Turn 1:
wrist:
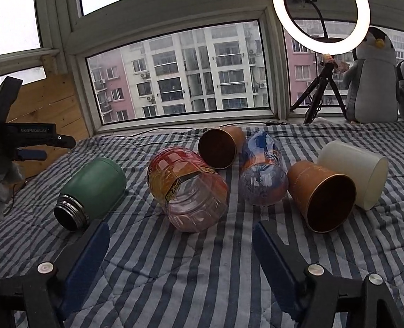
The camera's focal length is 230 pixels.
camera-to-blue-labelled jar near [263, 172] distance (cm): 28
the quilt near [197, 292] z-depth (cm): 19
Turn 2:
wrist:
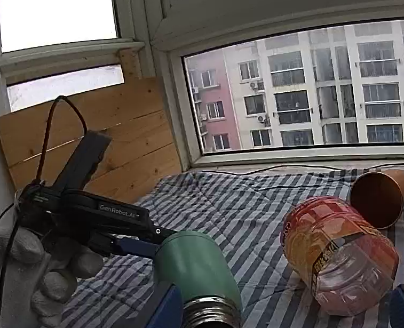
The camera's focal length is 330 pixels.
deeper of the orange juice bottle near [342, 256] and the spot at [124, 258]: spot at [124, 258]
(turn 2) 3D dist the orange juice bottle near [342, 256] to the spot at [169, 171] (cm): 66
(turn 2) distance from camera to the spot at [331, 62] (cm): 67
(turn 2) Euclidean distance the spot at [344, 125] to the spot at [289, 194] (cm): 28
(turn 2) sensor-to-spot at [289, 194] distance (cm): 53
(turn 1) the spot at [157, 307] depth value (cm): 18
